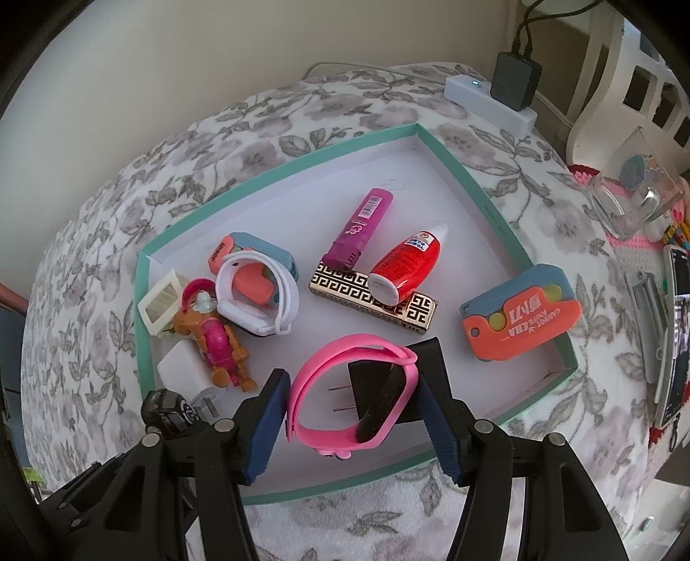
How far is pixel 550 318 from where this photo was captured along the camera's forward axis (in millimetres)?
112

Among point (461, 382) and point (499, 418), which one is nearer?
point (499, 418)

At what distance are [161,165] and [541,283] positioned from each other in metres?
0.486

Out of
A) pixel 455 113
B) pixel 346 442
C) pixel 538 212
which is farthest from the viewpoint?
pixel 455 113

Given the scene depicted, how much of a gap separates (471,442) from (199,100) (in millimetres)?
559

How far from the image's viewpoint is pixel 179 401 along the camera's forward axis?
0.130m

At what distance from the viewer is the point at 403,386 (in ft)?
0.355

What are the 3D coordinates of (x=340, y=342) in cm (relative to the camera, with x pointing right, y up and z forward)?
(-0.4, -1.5, 10.6)

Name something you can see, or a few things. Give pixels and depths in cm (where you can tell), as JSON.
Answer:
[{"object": "white band", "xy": [263, 298]}, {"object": "red bottle", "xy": [403, 268], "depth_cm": 14.2}, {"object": "purple tube", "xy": [360, 229], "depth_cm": 17.0}, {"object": "pink band", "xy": [345, 393]}, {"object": "car", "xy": [170, 410], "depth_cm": 12.0}, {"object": "cream clip", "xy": [162, 304], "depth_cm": 17.6}]

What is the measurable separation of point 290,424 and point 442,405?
0.065 meters

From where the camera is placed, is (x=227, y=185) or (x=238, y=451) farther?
(x=227, y=185)

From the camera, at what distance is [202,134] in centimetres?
29.8

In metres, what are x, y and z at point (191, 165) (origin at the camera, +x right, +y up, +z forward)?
(-0.211, 0.186, 0.272)

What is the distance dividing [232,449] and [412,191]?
209 mm

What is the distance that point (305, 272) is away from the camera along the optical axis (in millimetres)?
190

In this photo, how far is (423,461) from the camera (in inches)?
4.51

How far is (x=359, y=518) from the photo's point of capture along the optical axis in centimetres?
13.3

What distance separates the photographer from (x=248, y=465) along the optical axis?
0.205 feet
